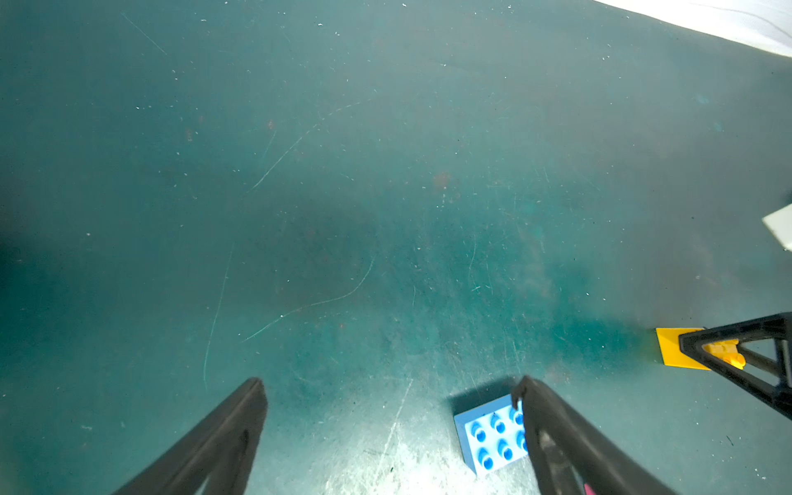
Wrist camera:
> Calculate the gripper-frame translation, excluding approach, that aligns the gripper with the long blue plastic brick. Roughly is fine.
68 mm to the right / 109 mm down.
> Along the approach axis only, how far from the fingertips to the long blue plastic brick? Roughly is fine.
54 mm.
